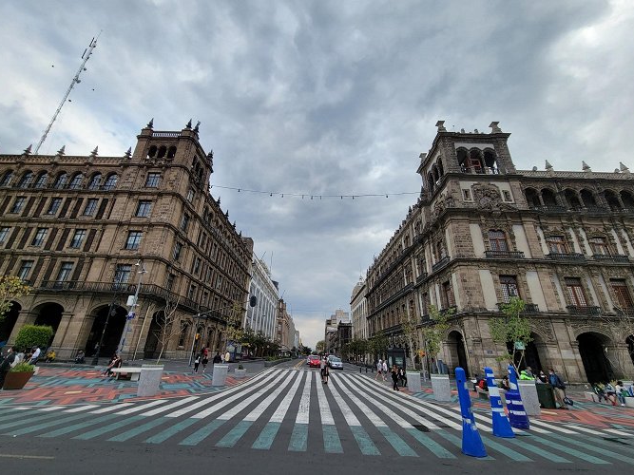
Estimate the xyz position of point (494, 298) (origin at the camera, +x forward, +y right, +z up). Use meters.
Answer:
(24.61, 15.60, -5.39)

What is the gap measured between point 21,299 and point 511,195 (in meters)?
50.5

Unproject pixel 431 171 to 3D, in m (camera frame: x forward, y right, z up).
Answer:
(35.23, 14.38, 8.35)

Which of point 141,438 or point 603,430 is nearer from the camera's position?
point 141,438

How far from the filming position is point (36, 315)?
1060 inches

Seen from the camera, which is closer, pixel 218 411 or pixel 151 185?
pixel 218 411

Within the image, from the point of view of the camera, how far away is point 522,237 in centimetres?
2740

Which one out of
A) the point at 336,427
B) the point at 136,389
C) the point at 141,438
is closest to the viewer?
the point at 141,438

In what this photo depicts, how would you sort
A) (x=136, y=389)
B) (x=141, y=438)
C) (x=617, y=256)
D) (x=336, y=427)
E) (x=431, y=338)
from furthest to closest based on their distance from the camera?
(x=617, y=256)
(x=431, y=338)
(x=136, y=389)
(x=336, y=427)
(x=141, y=438)

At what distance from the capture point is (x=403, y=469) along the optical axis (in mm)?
5098

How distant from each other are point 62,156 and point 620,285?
62.8m

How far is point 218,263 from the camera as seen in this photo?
4400 cm

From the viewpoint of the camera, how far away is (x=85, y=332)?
25722 mm

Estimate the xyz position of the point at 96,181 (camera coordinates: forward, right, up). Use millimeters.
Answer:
(33128, -26886, 6767)

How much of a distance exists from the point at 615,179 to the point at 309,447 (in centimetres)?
4269

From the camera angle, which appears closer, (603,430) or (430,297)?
(603,430)

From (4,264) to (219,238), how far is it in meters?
23.3

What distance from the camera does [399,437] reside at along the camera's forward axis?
7.26 metres

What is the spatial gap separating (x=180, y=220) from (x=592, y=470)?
3481cm

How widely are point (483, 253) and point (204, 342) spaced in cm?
3566

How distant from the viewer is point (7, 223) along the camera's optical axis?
30542mm

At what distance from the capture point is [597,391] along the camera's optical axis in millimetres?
16979

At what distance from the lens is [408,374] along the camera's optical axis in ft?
58.5
